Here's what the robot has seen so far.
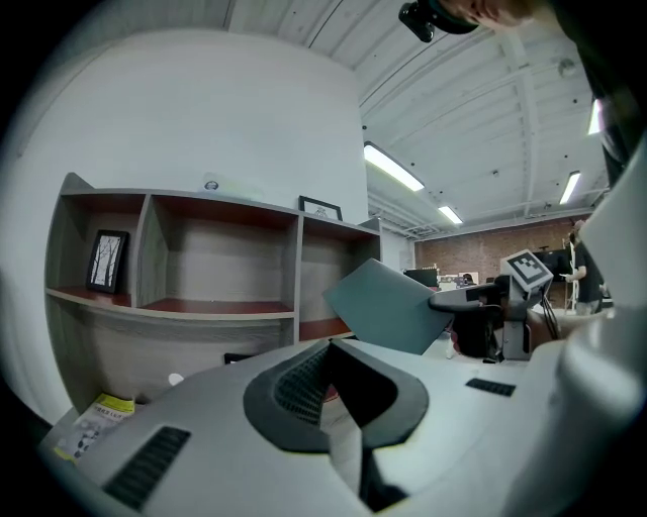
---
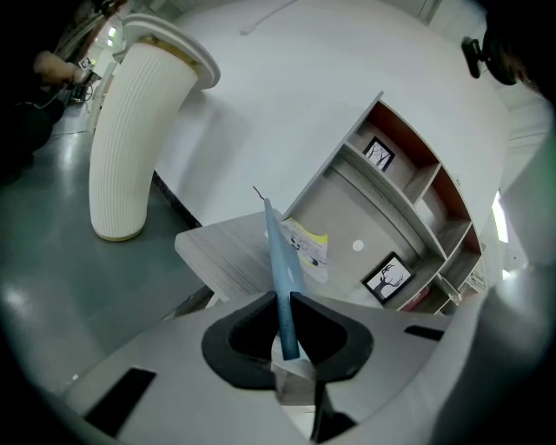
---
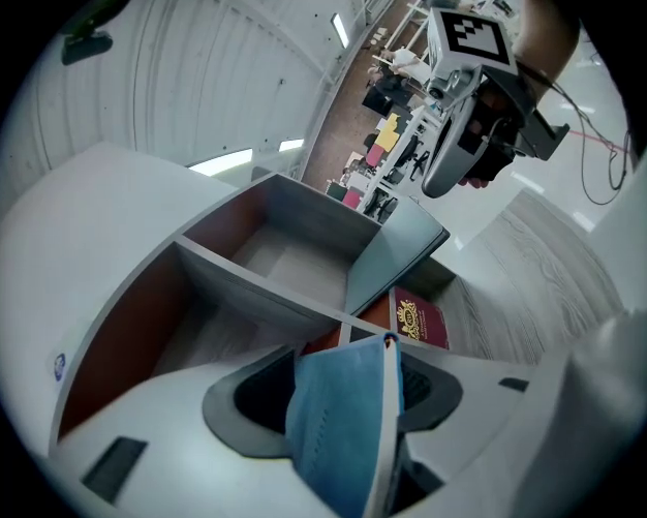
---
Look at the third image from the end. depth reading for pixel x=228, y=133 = 346 mm
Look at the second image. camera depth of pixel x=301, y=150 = 486 mm
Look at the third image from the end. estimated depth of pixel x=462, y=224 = 3638 mm
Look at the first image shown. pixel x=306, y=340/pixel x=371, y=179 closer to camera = pixel x=306, y=340
